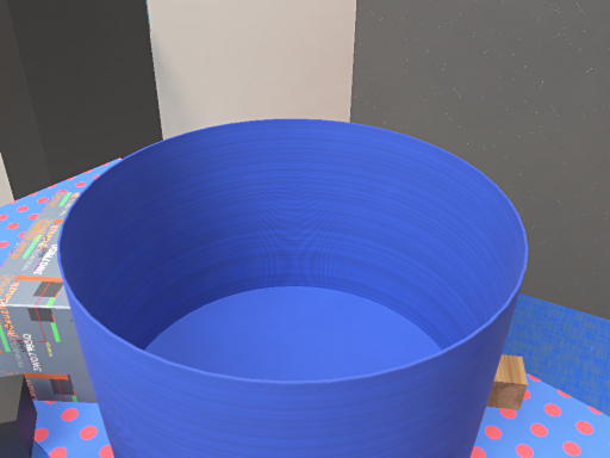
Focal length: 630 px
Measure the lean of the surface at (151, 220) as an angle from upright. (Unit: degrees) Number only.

1

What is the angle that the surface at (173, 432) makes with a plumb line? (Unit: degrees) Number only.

1

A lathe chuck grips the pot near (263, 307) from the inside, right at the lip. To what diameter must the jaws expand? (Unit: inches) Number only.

9

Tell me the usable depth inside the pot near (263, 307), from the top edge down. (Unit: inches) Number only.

5

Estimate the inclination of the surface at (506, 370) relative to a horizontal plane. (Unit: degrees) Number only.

0

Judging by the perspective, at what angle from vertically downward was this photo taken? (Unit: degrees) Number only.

56

